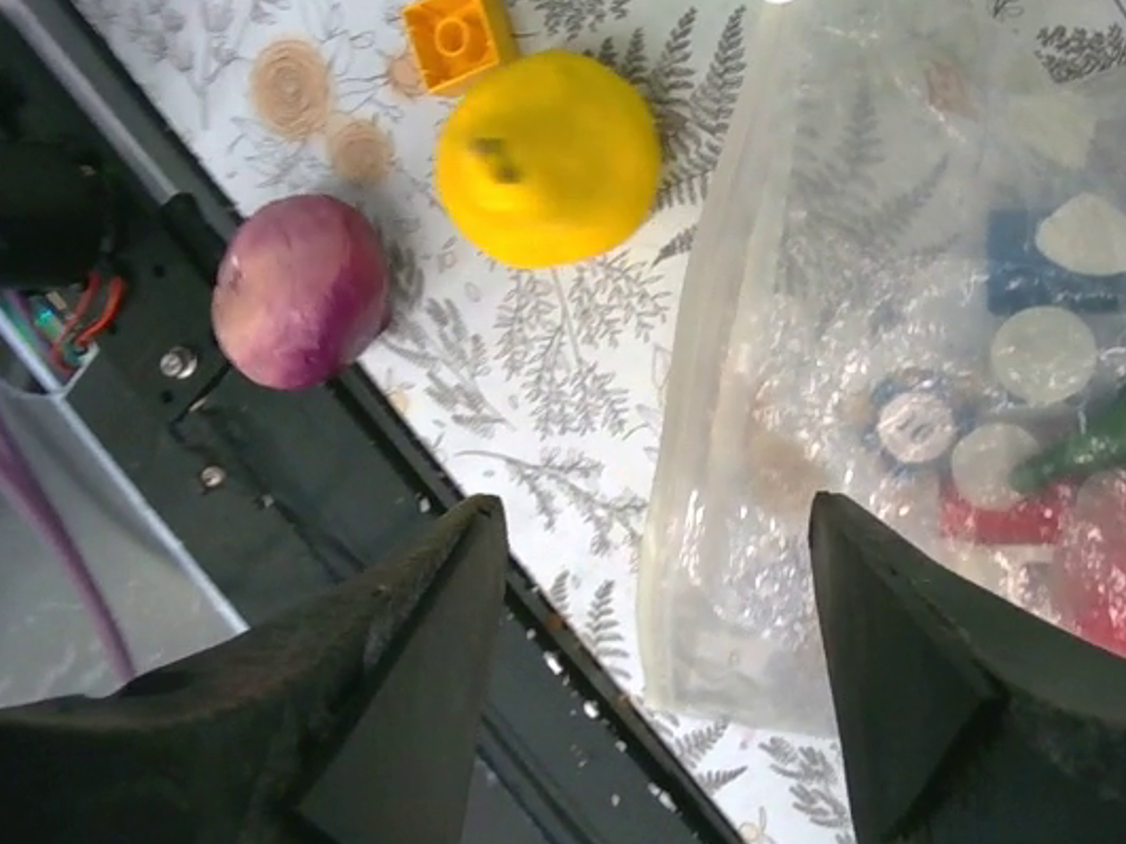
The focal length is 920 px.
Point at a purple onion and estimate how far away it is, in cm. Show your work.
Position in the image: (299, 316)
Edges: (299, 195), (299, 386)
Size in the image = 386 - 195 = 191 px
True size ≈ 7.0 cm
Depth = focal length · true size / size in the image = 920 · 7.0 / 191 = 33.7 cm
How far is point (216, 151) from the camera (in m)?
0.390
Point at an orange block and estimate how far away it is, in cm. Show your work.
Position in the image: (456, 22)
Edges: (414, 57), (504, 15)
Size in the image = √((504 - 414)² + (57 - 15)²) = 99 px
True size ≈ 3.7 cm
Depth = focal length · true size / size in the image = 920 · 3.7 / 99 = 34.4 cm
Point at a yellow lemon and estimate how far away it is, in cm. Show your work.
Position in the image: (549, 138)
Edges: (443, 198), (652, 122)
Size in the image = √((652 - 443)² + (198 - 122)²) = 222 px
True size ≈ 7.3 cm
Depth = focal length · true size / size in the image = 920 · 7.3 / 222 = 30.3 cm
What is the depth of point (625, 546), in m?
0.375
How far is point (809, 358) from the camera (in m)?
0.339
